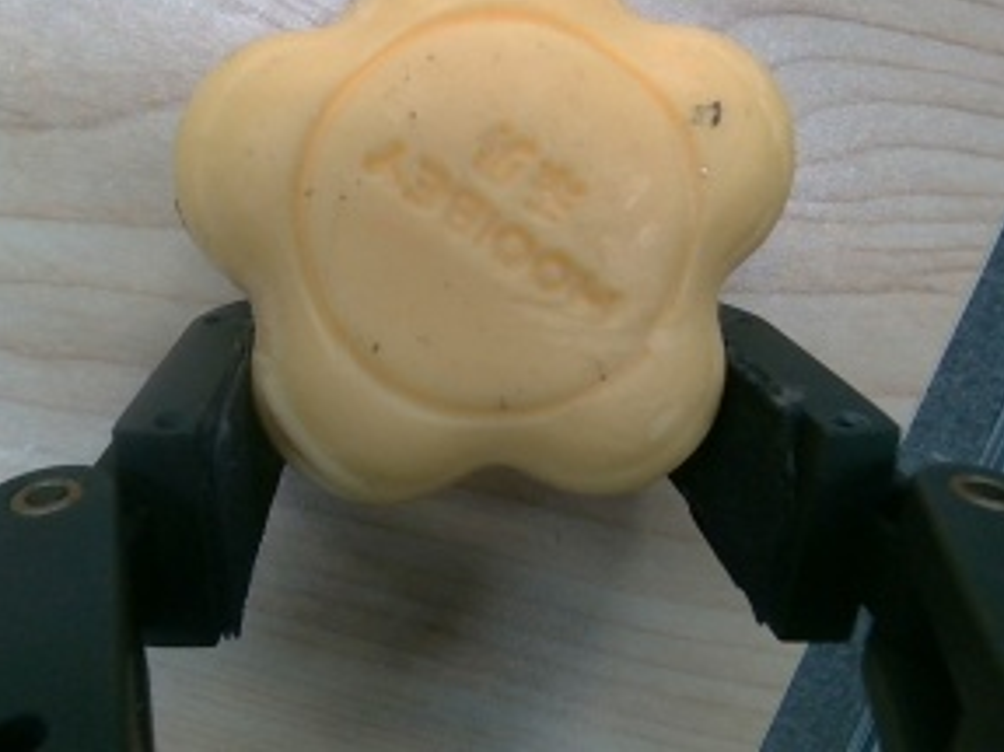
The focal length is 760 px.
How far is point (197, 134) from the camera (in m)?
0.065
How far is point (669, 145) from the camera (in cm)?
6.3
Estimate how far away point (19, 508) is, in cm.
6.5
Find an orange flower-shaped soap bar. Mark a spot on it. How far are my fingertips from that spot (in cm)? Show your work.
Where the fingertips would meet: at (489, 376), depth ≈ 11.2 cm
Orange flower-shaped soap bar: at (484, 166), depth ≈ 6.2 cm
Forward = object depth - fingertip depth = 6.2 - 11.2 = -5.0 cm
Right of the fingertips ≈ -0.4 cm
Down from the fingertips ≈ -2.0 cm
Distance = sqrt(forward^2 + right^2 + down^2) = sqrt((-5.0)^2 + (-0.4)^2 + (-2.0)^2) = 5.4 cm
